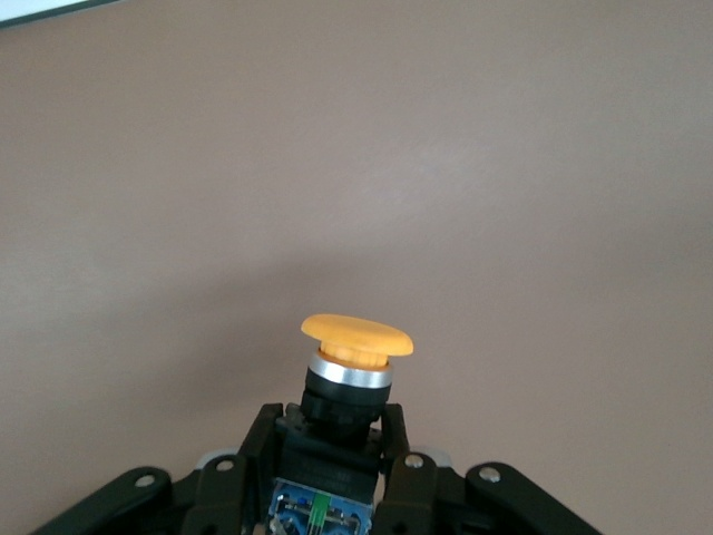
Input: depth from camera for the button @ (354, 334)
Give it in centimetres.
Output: 15 centimeters
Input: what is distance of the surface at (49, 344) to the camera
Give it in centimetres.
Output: 47 centimeters
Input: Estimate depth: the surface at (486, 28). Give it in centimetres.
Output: 44 centimeters
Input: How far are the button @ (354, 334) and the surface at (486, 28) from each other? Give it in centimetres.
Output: 42 centimeters
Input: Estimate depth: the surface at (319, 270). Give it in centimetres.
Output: 46 centimeters
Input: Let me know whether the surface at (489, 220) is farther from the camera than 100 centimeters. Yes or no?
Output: no
